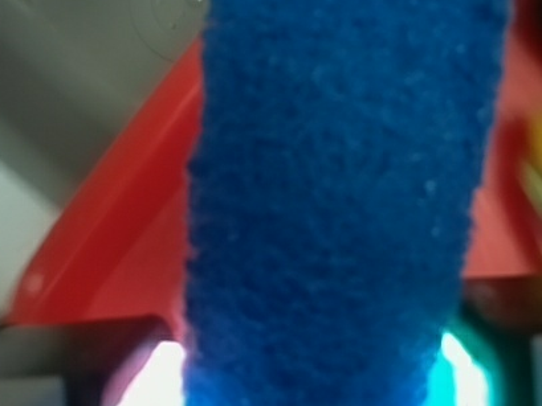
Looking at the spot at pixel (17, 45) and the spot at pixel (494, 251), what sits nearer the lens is the spot at pixel (494, 251).
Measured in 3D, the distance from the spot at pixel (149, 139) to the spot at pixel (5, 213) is 0.070 meters.
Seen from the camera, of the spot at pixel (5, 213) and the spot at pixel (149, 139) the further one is the spot at pixel (5, 213).
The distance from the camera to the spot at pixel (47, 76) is 0.162 meters.
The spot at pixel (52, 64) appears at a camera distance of 0.161 meters.
